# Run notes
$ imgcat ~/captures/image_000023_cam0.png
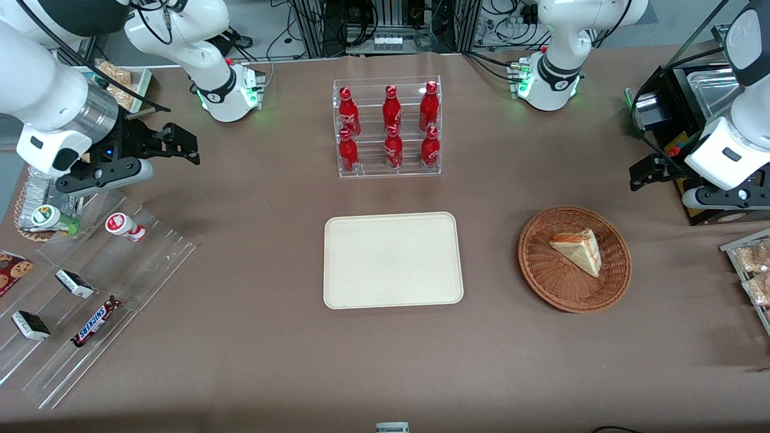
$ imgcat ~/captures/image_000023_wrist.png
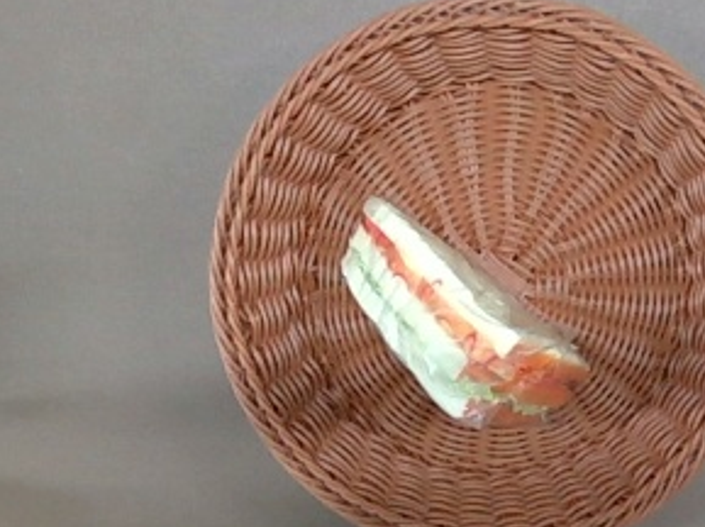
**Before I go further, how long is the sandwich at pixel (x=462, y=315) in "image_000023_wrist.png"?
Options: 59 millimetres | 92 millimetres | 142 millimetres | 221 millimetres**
142 millimetres

